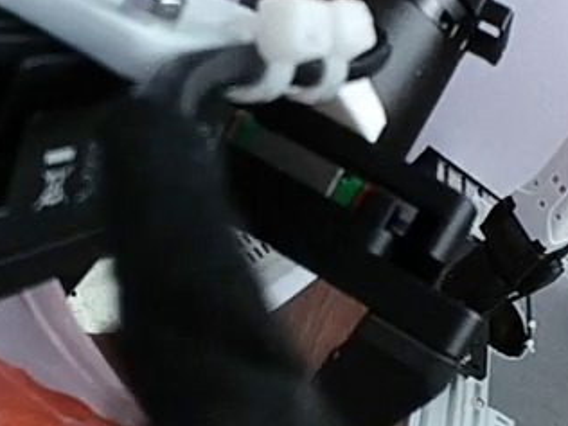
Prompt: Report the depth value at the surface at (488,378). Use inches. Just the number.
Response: 22.5

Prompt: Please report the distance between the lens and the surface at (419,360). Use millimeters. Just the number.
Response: 105

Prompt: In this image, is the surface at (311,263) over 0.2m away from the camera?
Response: No

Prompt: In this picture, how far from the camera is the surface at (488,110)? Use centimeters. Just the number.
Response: 72.9

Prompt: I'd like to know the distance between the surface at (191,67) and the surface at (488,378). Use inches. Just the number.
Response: 22.9

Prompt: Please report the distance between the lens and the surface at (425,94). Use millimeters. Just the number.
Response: 135

